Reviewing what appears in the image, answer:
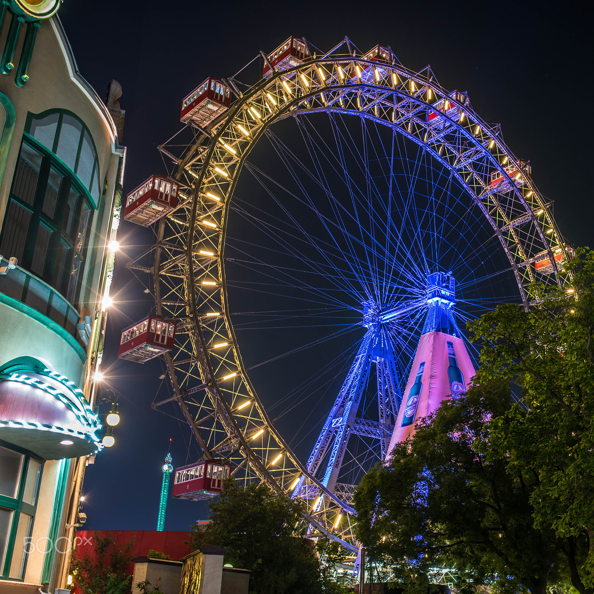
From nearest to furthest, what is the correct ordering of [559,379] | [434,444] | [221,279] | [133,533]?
[559,379] → [434,444] → [133,533] → [221,279]

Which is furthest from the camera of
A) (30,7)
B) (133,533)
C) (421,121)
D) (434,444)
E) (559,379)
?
(421,121)

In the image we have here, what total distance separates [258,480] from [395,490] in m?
14.9

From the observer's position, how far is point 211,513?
25609mm

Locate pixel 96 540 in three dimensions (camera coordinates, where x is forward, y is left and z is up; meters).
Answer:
(22.92, 7.21, -8.76)

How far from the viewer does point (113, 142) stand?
41.0 feet

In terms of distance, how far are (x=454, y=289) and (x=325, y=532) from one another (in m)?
14.5

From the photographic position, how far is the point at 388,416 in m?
38.0

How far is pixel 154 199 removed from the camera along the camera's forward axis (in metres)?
28.9

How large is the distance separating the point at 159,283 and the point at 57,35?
67.7 feet

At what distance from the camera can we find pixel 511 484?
57.4 ft

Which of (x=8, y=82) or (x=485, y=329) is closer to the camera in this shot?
(x=8, y=82)

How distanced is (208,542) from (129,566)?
10.4ft

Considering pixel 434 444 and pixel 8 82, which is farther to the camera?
pixel 434 444

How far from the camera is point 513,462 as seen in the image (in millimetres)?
14766

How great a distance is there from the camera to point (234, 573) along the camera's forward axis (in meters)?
14.3

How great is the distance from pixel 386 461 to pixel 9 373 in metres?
15.8

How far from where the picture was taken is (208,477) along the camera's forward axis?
94.0 ft

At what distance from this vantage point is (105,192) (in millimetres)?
12492

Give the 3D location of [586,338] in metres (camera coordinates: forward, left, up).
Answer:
(14.52, -6.58, -0.94)

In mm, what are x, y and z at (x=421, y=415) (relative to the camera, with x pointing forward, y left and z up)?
(29984, -5857, -5578)

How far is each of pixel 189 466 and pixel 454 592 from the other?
13.0 metres
